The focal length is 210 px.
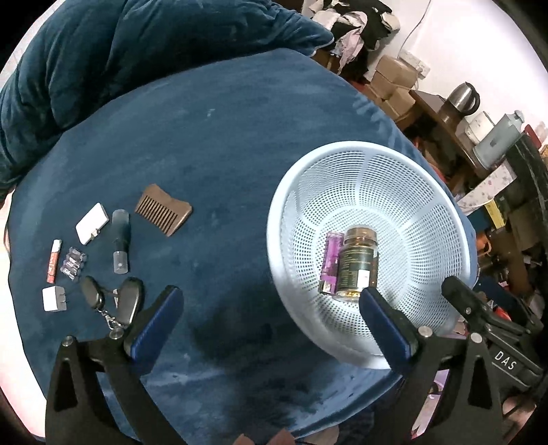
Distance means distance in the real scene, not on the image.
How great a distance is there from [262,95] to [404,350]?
48.0 cm

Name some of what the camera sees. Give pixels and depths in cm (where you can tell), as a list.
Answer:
- wooden comb [163, 209]: 26.4 cm
- white case [91, 223]: 24.4 cm
- pale blue mesh basket [442, 205]
- dark tube [121, 241]: 23.3 cm
- dark amber jar [358, 264]: 20.8 cm
- purple lighter [331, 262]: 24.1 cm

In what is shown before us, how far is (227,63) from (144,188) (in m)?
0.452

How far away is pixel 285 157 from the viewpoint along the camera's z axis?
31.6 centimetres

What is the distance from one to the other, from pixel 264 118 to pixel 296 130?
66 millimetres

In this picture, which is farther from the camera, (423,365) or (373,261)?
(373,261)

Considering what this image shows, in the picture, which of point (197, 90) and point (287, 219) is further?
point (197, 90)

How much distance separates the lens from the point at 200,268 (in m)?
0.241

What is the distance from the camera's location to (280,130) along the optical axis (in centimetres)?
34.4

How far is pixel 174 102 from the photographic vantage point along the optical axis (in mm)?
376

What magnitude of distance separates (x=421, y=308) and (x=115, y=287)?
0.412 metres

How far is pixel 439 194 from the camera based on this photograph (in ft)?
0.723

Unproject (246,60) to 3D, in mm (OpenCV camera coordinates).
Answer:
(-78, -494, 469)

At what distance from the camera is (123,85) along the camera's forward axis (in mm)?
370

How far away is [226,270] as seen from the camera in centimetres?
24.1

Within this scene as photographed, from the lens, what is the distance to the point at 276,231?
0.606 ft

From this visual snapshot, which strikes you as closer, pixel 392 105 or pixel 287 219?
pixel 287 219

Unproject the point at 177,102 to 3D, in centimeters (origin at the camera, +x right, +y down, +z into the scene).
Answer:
(-21.3, -28.5, 37.6)
